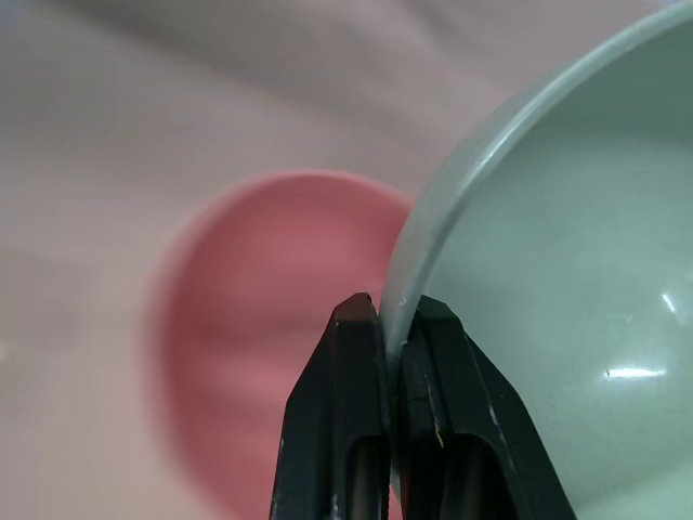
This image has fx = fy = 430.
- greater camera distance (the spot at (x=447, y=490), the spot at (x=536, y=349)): The spot at (x=536, y=349)
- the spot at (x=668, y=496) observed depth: 13.0 cm
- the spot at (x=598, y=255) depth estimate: 11.7 cm
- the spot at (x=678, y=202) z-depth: 11.4 cm
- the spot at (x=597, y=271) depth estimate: 11.9 cm
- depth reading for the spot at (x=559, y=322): 12.1 cm
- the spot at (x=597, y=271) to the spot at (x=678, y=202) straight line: 2.7 cm
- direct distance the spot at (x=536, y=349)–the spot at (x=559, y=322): 1.0 cm
